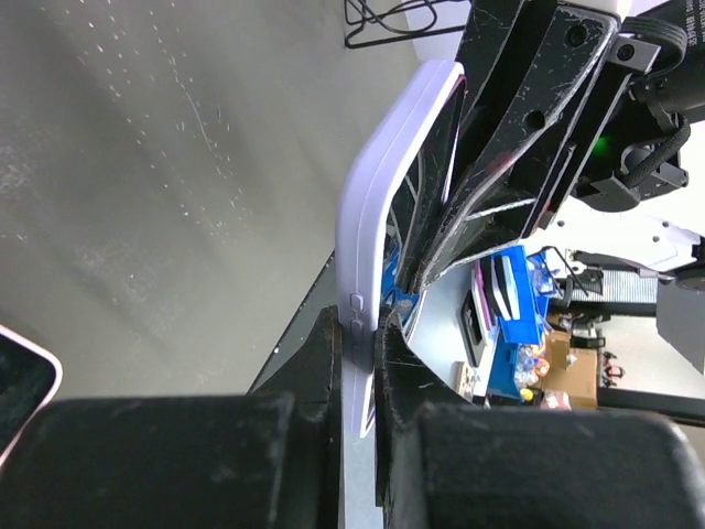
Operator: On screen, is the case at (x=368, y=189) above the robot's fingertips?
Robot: yes
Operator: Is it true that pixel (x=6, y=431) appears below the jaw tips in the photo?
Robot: yes
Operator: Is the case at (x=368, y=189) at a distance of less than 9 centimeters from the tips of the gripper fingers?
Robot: yes
